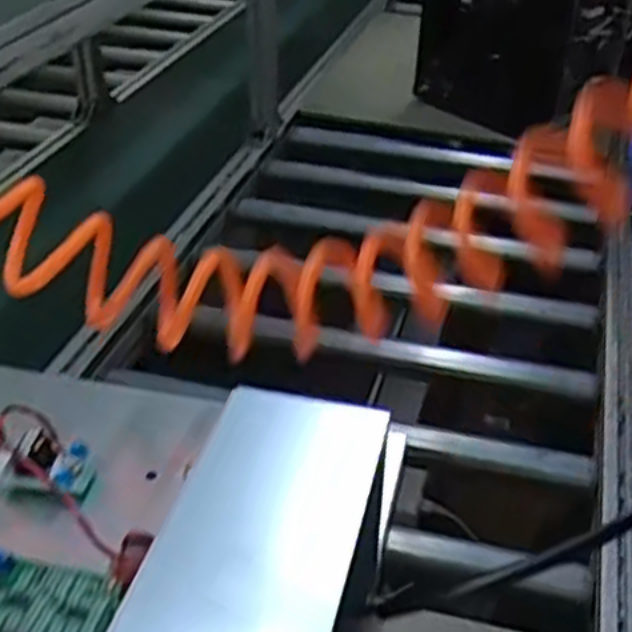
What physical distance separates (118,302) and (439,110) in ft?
3.969

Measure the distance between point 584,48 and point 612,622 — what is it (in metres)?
1.088

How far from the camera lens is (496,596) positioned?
2.744 ft

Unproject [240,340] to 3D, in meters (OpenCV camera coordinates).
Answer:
(-0.042, 0.013, 0.499)

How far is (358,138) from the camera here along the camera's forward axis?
1531mm

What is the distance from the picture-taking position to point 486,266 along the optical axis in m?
0.457

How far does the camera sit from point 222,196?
147.6 centimetres

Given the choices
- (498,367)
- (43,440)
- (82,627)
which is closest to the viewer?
(82,627)

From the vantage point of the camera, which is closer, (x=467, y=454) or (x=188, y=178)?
(x=467, y=454)

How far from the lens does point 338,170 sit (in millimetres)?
1463

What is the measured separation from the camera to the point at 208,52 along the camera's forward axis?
1440 mm

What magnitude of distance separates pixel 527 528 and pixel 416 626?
47.0 cm

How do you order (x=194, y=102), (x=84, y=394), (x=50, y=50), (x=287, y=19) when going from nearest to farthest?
(x=84, y=394)
(x=50, y=50)
(x=194, y=102)
(x=287, y=19)

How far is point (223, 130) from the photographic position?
1494 mm

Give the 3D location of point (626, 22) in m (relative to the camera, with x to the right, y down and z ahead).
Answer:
(0.581, -0.551, 1.574)

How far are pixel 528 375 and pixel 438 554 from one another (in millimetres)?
295

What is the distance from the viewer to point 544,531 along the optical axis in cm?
121.0

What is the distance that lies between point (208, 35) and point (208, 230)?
1.099 feet

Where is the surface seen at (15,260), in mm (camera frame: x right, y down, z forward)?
(-166, -32, 503)

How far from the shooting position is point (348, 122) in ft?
5.247

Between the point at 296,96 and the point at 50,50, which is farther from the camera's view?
the point at 296,96

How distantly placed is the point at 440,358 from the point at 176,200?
0.640 m

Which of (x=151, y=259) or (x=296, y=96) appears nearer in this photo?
(x=151, y=259)
